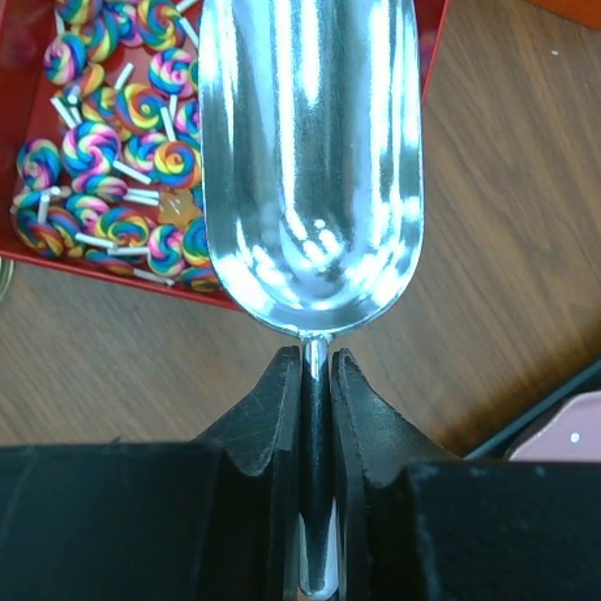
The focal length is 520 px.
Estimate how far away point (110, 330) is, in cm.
27.5
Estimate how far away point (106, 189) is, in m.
0.248
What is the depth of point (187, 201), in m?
0.266
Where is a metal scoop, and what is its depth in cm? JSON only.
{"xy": [309, 99], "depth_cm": 12.0}
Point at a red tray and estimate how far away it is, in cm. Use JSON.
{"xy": [14, 108], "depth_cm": 23.3}
